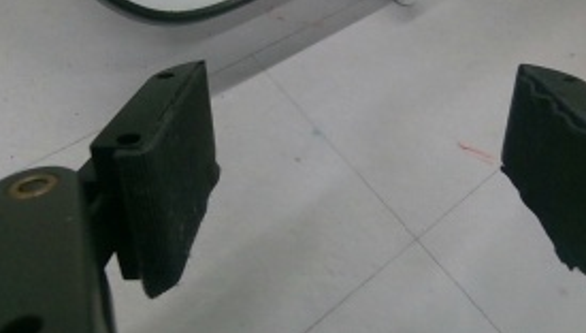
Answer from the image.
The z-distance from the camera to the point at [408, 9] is 7.7 inches.
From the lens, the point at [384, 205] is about 5.9 inches away.
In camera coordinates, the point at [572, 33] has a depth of 7.6 inches.
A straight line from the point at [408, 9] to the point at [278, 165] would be 3.8 inches long.
